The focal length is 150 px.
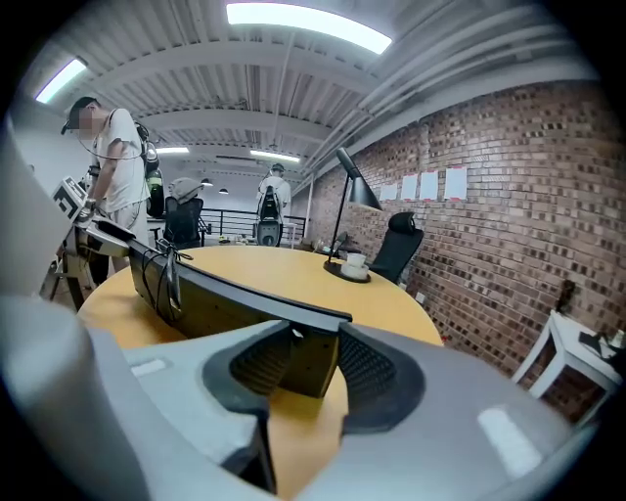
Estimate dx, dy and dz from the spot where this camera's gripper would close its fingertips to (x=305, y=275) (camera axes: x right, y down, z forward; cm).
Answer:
(-2.9, 4.8, 43.1)

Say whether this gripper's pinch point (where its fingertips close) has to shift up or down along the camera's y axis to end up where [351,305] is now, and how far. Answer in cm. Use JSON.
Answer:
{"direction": "down", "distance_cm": 9.9}

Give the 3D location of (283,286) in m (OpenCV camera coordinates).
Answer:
(-0.096, 0.114, 0.428)

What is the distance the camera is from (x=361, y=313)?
335 mm

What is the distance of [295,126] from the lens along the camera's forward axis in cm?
245.4

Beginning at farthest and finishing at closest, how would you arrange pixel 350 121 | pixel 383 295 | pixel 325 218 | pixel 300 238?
pixel 300 238, pixel 325 218, pixel 350 121, pixel 383 295

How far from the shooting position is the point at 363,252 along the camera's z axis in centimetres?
223.8

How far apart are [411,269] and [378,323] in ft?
4.633

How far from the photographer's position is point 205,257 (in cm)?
54.0

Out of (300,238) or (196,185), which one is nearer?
(196,185)

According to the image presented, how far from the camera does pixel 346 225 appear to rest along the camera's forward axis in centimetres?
279.3

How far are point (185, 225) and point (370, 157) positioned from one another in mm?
2909

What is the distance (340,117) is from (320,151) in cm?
95.1

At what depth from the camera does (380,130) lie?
6.069ft

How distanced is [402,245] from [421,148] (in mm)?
1216

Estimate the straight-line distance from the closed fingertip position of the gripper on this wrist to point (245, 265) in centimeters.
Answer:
51.0

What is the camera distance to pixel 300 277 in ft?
1.686

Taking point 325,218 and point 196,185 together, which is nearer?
point 196,185

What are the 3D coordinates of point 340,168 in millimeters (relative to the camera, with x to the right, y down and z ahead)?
(592, -1836, 3172)

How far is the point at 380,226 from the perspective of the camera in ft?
6.309

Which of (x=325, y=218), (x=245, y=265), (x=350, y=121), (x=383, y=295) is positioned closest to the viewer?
(x=383, y=295)

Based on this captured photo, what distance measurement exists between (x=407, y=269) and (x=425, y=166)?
1.130 meters

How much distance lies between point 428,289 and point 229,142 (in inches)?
209.69

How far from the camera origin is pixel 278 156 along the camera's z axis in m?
3.208

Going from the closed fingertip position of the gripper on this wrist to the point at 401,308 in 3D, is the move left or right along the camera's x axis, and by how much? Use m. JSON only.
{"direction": "right", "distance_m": 0.251}

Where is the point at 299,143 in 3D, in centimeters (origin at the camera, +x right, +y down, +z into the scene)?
(-41.1, -276.8, 343.4)

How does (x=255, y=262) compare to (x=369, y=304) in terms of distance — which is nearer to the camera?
(x=369, y=304)
